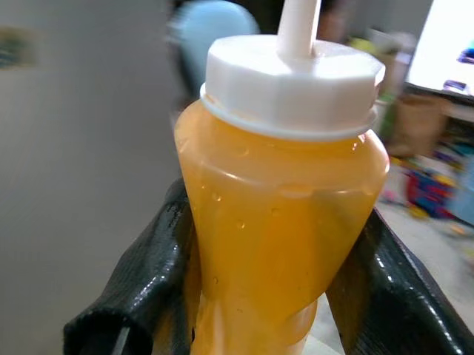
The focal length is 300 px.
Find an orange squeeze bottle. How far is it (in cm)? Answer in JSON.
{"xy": [278, 222], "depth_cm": 5.6}
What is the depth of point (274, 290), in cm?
6.6
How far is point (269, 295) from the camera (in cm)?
6.7
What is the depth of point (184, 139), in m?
0.06
